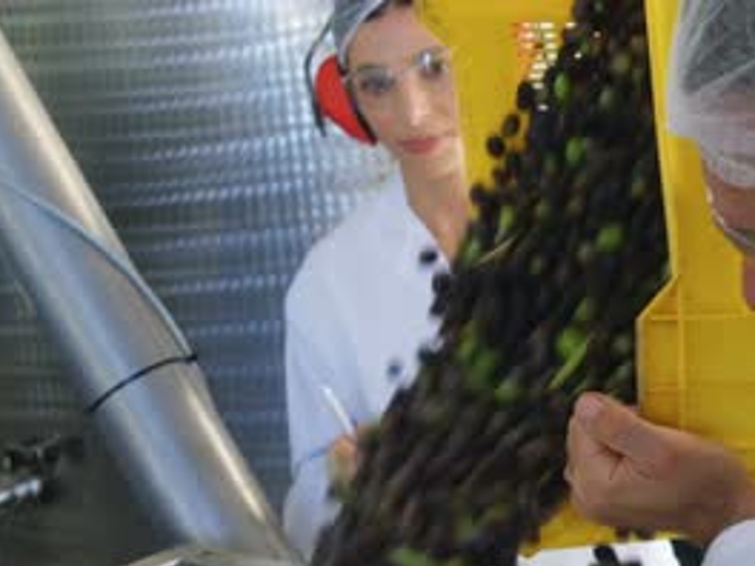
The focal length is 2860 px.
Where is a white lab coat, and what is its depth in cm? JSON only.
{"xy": [373, 364], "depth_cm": 266.1}
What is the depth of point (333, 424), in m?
2.64
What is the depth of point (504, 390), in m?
1.89
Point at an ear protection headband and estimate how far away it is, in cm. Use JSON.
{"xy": [333, 95], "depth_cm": 251.1}
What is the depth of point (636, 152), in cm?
184.1
